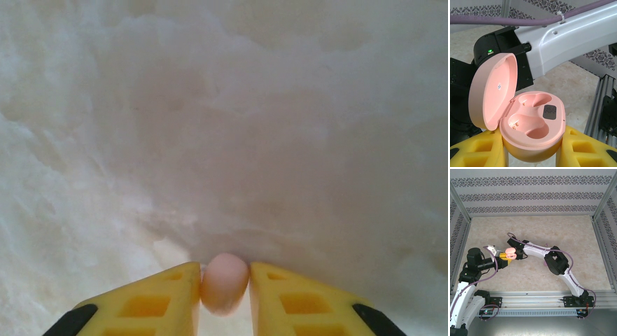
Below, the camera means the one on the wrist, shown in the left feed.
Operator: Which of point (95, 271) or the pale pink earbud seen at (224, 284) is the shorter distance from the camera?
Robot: pale pink earbud seen at (224, 284)
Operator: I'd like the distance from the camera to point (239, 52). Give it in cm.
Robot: 7.4
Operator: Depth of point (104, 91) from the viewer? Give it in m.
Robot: 0.100
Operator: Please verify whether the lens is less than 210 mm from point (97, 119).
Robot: Yep.
